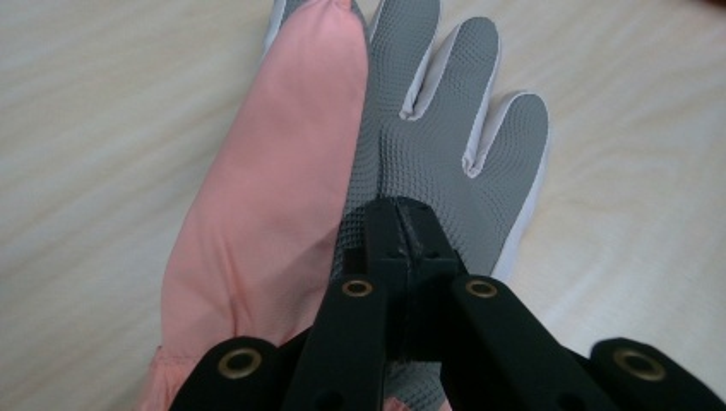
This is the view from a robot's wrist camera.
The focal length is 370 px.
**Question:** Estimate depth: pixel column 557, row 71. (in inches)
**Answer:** The camera is 7.1 inches from pixel column 557, row 71.

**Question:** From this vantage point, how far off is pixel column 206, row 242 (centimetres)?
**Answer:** Somewhere near 11.2 centimetres.

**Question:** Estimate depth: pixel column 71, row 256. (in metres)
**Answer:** Pixel column 71, row 256 sits about 0.127 metres away.

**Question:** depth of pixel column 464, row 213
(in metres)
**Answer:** Approximately 0.123 metres.

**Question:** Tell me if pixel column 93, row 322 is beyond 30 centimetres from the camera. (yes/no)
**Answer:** no

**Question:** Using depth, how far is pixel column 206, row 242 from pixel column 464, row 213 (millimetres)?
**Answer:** It comes to 82 millimetres.

